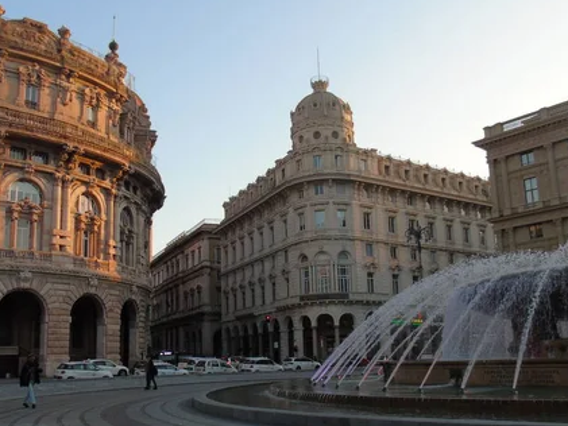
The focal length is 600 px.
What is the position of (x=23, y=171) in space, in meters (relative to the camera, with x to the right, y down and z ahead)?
(-16.46, -2.58, 37.88)

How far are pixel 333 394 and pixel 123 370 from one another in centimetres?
2819

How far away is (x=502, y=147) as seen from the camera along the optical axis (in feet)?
159

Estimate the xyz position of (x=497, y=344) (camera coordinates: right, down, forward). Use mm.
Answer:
(9123, 5634, 25195)

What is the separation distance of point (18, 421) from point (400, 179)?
2055 inches

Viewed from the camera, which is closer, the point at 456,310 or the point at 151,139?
the point at 456,310

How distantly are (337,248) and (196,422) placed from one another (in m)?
44.9

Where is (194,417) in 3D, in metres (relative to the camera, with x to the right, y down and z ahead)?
(-2.15, 4.93, 14.15)

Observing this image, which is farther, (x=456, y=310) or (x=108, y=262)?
(x=108, y=262)

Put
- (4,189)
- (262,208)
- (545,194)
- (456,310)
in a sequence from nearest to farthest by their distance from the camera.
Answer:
(456,310)
(4,189)
(545,194)
(262,208)

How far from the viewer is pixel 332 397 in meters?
13.4

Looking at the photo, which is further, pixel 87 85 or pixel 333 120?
pixel 333 120

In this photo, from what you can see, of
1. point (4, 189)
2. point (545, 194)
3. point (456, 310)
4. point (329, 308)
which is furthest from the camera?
point (329, 308)

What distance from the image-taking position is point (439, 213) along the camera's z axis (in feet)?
214

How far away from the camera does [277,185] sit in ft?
204

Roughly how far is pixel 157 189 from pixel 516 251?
95.9 ft

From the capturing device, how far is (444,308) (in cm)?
1971

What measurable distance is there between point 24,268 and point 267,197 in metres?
31.7

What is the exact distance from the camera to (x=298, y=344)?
185 feet

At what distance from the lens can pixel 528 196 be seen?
154 ft

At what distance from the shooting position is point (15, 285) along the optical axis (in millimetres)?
35297

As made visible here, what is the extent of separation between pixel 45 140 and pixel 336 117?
3163 cm

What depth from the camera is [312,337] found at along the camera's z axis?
186 ft
